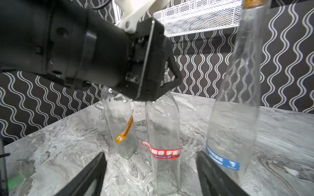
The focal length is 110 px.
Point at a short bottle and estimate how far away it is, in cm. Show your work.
Position in the image: (120, 122)
Edges: (108, 124), (132, 117)
Span in pixels = √((132 − 108)² + (124 − 117)²) = 25 px
Actual span ≈ 6.4 cm
Distance = focal length × actual span ÷ span in pixels = 110 × 6.4 ÷ 25 = 28.2 cm
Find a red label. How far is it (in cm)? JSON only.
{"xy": [163, 152], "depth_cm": 18.3}
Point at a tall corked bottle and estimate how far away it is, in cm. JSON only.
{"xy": [238, 110], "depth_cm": 16.9}
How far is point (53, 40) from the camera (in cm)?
6.8
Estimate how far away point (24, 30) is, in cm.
6.1
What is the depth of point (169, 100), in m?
0.17
